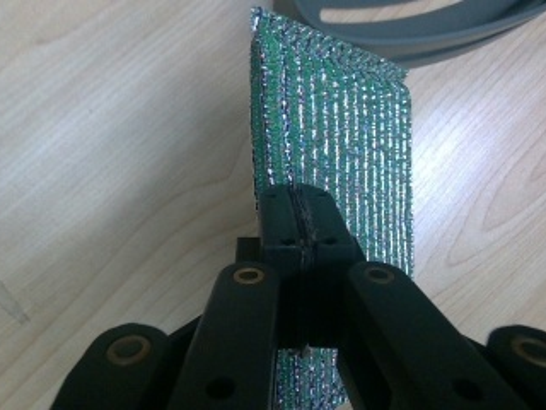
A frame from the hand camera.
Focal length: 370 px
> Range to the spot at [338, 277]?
About 8.4 cm from the camera.
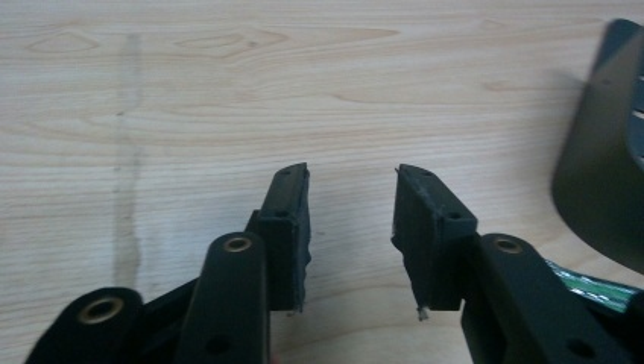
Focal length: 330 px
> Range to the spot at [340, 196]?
About 14.3 cm from the camera.
